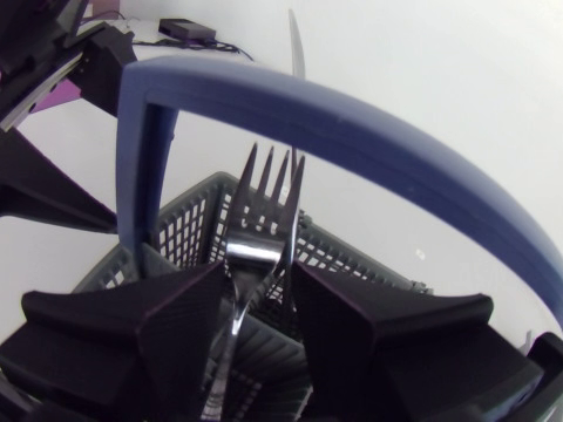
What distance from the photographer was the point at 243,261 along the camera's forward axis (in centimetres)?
10.1

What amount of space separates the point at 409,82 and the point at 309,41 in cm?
30.2

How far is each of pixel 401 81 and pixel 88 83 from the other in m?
0.613

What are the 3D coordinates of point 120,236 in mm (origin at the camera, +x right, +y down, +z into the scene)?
(-72, 12, 104)

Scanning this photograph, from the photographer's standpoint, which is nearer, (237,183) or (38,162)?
(38,162)

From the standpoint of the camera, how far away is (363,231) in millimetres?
364

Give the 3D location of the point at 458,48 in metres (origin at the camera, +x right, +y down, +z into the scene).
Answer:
(0.392, -0.340, 0.402)

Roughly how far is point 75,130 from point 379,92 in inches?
25.19

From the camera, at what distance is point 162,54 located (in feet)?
1.975

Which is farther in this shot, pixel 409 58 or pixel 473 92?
pixel 409 58

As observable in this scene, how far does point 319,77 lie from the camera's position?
0.660m

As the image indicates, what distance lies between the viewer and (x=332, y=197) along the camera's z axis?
39.4 centimetres

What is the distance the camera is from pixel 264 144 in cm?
43.0

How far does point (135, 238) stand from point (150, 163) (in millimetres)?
41

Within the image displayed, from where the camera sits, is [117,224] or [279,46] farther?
[279,46]

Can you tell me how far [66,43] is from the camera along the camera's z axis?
3.61 inches

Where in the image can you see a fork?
(265, 217)

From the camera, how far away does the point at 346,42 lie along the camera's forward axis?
566 mm
